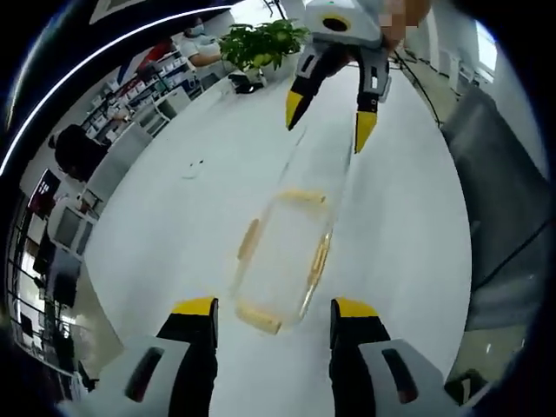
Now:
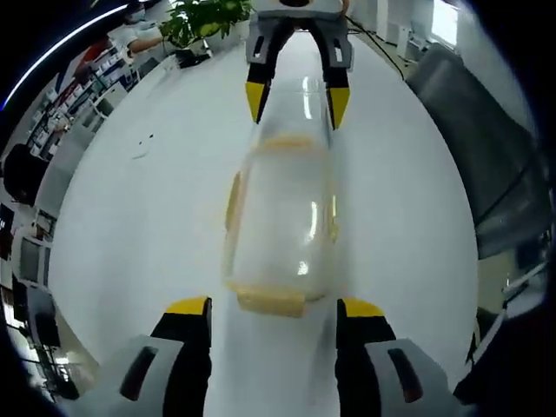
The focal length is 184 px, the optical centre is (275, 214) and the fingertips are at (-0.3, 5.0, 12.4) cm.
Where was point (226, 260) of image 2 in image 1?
[234, 283]
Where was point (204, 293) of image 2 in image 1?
[212, 294]
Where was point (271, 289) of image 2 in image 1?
[261, 312]
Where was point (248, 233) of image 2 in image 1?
[255, 267]
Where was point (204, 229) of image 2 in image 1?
[225, 255]
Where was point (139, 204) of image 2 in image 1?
[181, 220]
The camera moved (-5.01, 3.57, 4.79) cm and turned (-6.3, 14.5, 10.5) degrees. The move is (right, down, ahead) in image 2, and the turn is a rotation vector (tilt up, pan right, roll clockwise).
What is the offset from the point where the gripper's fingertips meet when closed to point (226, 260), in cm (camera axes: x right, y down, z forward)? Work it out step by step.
Match in image 1: (234, 283)
Lens distortion: small
Without the rotation = (234, 283) rotated by (6.3, -14.5, -10.5) degrees = (197, 276)
Disparity in x = 197 - 226 = -29 px
Pixels from centre = 197 - 275 = -78 px
Depth = (focal length * move right - pixels from centre * move ahead) / disparity = (184 * (-5.01) - (-78) * 4.79) / (-29) = (-921.84 - (-373.62)) / (-29) = -548.22 / (-29) = 18.9 cm
Right of the camera: about -5.2 cm
Down from the camera: about 4.9 cm
From the fingertips = (right, down, depth) - fingertips = (-5.2, 4.9, 18.9) - (-0.3, 5.0, 12.4) = (-4.9, -0.1, 6.5) cm
If I closed now, would that point be between the fingertips? no
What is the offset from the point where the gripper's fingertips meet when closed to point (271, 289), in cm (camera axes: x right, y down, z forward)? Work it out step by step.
Match in image 1: (261, 312)
Lens distortion: small
Without the rotation = (261, 312) rotated by (6.3, -14.5, -10.5) degrees = (231, 296)
Disparity in x = 231 - 271 = -40 px
Pixels from centre = 231 - 275 = -44 px
Depth = (focal length * move right - pixels from centre * move ahead) / disparity = (184 * (-5.01) - (-44) * 4.79) / (-40) = (-921.84 - (-210.76)) / (-40) = -711.08 / (-40) = 17.8 cm
Right of the camera: about -0.4 cm
Down from the camera: about 7.6 cm
From the fingertips = (right, down, depth) - fingertips = (-0.4, 7.6, 17.8) - (-0.3, 5.0, 12.4) = (-0.1, 2.6, 5.4) cm
If I closed now, would that point be between the fingertips? no
